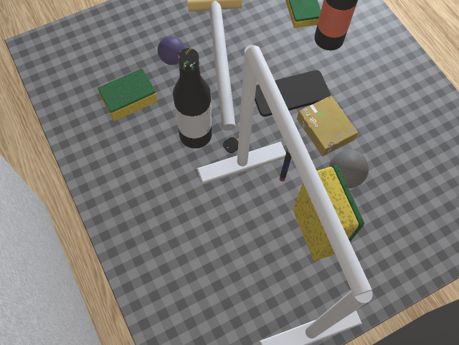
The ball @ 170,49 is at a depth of 95 centimeters.
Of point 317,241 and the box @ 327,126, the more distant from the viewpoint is the box @ 327,126.
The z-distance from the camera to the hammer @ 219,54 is 98 centimeters.
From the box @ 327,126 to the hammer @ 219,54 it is 25 centimeters.
